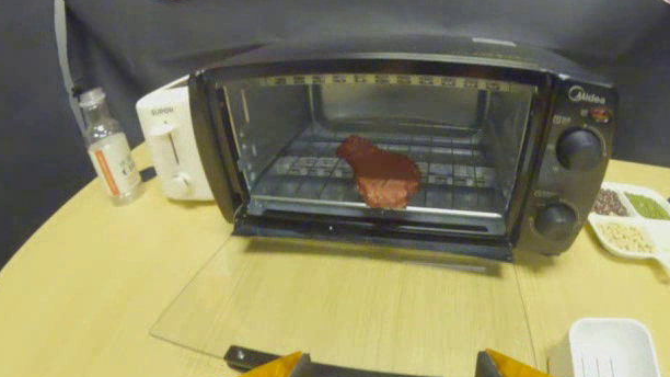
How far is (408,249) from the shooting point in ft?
1.112

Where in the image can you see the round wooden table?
(60, 336)

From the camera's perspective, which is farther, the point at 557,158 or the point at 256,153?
the point at 256,153

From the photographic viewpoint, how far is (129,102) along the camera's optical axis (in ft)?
2.242

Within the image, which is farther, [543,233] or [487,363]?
[543,233]

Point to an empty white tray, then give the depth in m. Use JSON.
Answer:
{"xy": [615, 364], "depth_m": 0.164}

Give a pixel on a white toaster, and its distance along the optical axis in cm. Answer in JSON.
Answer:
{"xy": [171, 145], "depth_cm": 39.4}

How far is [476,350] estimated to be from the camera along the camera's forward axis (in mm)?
221

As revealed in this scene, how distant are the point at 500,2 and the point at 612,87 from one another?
16.62 inches

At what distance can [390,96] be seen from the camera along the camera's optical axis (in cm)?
47.8

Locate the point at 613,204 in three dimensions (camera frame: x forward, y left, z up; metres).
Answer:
(0.338, -0.342, -0.014)

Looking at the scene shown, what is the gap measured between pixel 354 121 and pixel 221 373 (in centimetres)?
41.3

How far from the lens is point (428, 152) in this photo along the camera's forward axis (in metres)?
0.423

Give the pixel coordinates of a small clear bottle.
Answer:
(111, 150)

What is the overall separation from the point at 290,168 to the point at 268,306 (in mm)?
176

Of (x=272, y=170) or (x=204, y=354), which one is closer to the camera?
(x=204, y=354)

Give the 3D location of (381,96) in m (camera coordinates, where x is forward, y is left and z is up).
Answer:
(0.482, -0.061, 0.149)

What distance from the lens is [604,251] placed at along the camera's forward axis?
0.292m

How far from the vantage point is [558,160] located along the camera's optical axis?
22.8 centimetres

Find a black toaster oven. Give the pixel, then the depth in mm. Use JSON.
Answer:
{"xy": [565, 150], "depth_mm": 217}

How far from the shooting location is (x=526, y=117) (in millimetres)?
243

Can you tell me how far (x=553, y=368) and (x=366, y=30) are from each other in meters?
0.614
